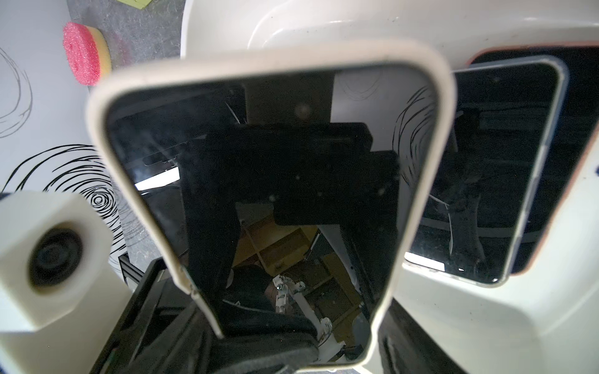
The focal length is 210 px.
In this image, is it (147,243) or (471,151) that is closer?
(471,151)

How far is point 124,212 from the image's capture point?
0.569 m

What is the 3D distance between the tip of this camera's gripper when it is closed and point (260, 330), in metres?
0.021

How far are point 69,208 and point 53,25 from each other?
0.715 meters

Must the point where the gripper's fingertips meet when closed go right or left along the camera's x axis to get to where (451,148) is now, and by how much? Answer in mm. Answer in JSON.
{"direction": "right", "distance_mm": 115}

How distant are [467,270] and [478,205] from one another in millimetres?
53

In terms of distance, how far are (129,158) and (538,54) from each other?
0.218m

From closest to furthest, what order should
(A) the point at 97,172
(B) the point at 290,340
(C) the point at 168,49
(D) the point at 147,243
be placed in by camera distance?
1. (B) the point at 290,340
2. (C) the point at 168,49
3. (D) the point at 147,243
4. (A) the point at 97,172

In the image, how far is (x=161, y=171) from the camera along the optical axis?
0.217 feet

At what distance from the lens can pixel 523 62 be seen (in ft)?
0.409

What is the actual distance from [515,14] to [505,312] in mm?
209

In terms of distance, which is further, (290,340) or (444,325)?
(444,325)

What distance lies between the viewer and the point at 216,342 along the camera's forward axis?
9.4 centimetres

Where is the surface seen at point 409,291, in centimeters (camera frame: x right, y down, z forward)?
(11.6, 9.8, 20.9)

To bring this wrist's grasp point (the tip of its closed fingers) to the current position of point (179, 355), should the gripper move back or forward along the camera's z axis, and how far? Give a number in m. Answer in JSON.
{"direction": "back", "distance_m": 0.026}

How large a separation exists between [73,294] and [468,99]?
0.232 meters

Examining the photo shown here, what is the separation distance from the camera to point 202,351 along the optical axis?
0.084 m

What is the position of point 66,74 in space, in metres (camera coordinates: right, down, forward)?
(-0.554, -0.254, 0.511)

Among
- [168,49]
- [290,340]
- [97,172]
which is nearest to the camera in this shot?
[290,340]

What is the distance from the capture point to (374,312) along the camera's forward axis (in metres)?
0.079

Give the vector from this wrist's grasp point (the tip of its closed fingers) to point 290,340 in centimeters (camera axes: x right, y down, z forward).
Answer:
(-0.2, 1.6, 0.2)

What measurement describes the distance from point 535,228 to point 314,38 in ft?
0.743

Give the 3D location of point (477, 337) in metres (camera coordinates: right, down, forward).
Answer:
(0.170, 0.130, 0.194)

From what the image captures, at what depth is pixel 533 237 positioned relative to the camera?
0.148 m

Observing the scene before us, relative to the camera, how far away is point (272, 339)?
96 millimetres

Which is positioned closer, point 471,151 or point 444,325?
point 471,151

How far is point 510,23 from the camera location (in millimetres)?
137
